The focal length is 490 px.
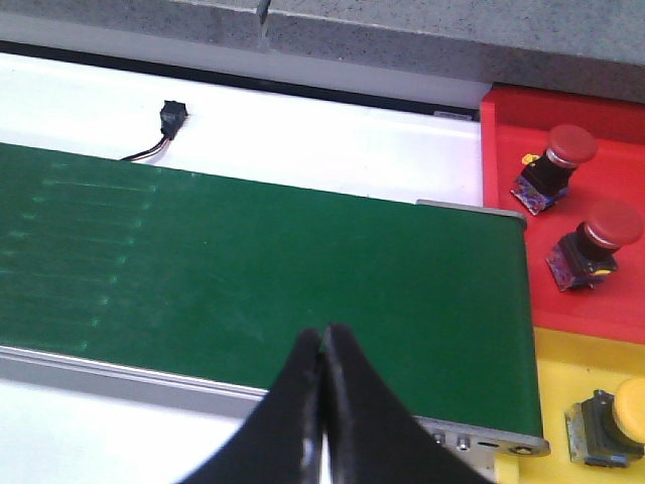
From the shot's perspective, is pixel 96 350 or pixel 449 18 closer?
pixel 96 350

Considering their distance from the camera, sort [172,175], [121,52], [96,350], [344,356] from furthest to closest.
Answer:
[121,52], [172,175], [96,350], [344,356]

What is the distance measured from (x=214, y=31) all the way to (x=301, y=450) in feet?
1.513

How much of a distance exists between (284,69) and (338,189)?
145 millimetres

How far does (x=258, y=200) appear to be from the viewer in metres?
0.353

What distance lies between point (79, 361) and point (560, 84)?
441mm

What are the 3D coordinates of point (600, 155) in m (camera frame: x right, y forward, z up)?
(0.271, 0.484, 0.072)

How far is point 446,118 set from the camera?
0.512 m

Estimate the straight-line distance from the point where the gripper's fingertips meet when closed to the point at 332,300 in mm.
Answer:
196

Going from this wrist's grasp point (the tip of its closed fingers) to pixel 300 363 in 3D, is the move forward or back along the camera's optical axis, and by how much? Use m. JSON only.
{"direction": "back", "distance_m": 0.024}

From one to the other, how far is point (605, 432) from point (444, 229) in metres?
0.154

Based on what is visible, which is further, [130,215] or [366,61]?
[366,61]

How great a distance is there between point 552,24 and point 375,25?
0.525 feet

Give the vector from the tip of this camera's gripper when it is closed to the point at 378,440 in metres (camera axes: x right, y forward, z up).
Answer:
(0.005, -0.048, 0.003)

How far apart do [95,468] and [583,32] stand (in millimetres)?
511

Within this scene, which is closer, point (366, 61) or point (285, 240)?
point (285, 240)

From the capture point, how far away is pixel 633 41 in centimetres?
43.8

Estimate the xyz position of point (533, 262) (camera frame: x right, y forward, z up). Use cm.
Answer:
(17.7, 41.2, -2.7)

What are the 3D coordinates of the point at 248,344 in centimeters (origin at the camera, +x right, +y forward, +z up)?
(-4.2, 29.4, -6.7)

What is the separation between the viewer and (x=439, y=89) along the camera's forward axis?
0.493m

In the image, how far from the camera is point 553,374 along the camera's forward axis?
1.183 feet

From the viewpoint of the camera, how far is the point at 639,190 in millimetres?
460

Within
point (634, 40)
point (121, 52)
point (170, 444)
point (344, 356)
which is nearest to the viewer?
point (344, 356)

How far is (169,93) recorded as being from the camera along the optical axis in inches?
20.35

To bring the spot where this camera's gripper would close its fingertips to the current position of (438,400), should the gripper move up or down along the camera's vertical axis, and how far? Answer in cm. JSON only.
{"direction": "down", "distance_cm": 6.4}

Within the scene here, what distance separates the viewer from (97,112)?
1.627ft

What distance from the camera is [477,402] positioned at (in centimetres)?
28.1
